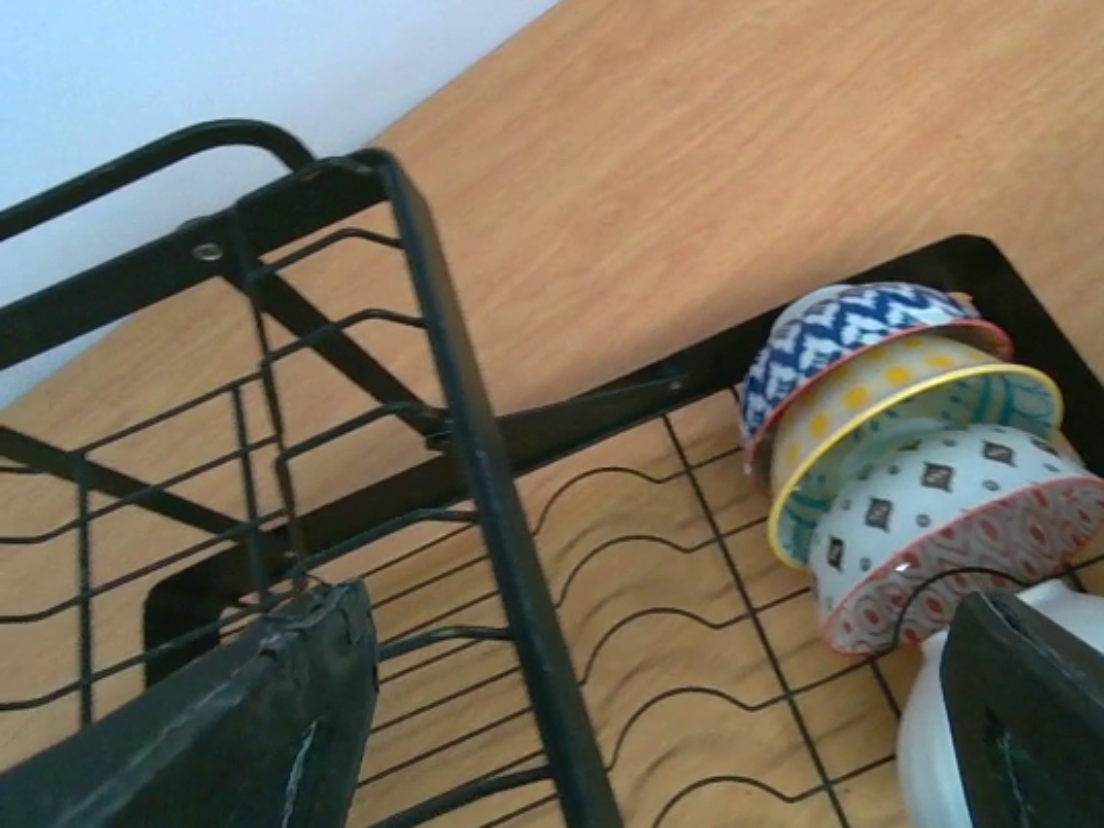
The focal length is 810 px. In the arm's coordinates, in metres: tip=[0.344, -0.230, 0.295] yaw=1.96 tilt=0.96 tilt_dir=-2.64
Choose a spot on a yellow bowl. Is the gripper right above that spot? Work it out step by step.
Yellow bowl: pixel (913, 384)
Going straight down, the gripper lands at: (768, 742)
Error right in the picture ≈ 0.060 m
Error up in the picture ≈ 0.105 m
Picture right, in the arm's axes = (cos(yaw), sin(yaw)) = (cos(1.96), sin(1.96)) = (-0.379, 0.925)
Picture up, in the arm's axes = (-sin(yaw), cos(yaw)) = (-0.925, -0.379)
Move = error right × picture right + error up × picture up = 0.060 × (-0.379, 0.925) + 0.105 × (-0.925, -0.379) = (-0.120, 0.016) m
Target = tip + move = (0.344, -0.230) + (-0.120, 0.016) = (0.224, -0.214) m
Length of the move = √((-0.120)² + 0.016²) = 0.121 m
Lined up (within 0.02 m)? 0.121 ≥ 0.02, so no
